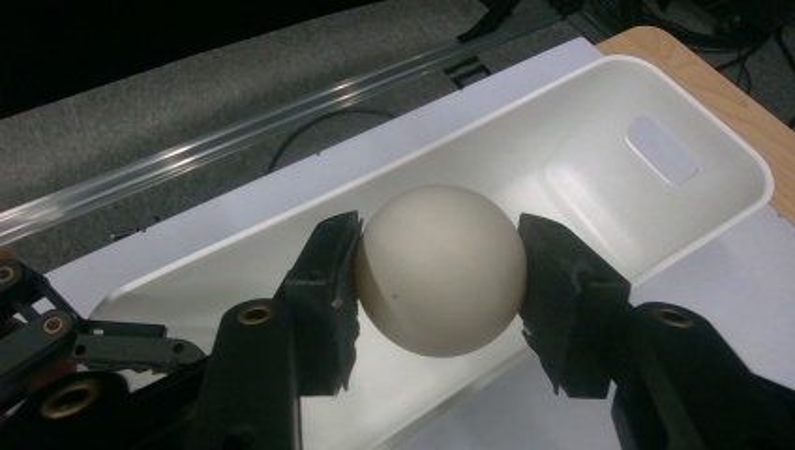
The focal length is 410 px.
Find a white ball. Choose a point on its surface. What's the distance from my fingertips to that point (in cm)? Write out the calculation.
Where the fingertips would meet: pixel (429, 248), depth: about 11.2 cm
White ball: pixel (437, 269), depth: about 8.1 cm
Ahead = object depth - fingertip depth = 8.1 - 11.2 = -3.1 cm
Right of the fingertips: about -0.1 cm
Down from the fingertips: about 0.2 cm
Total distance = sqrt(ahead^2 + right^2 + down^2) = sqrt((-3.1)^2 + (-0.1)^2 + 0.2^2) = 3.1 cm
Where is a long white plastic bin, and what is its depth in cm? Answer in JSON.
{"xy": [599, 104], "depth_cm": 22.8}
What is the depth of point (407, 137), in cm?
30.2
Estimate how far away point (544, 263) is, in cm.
8.3
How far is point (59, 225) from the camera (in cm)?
104.7
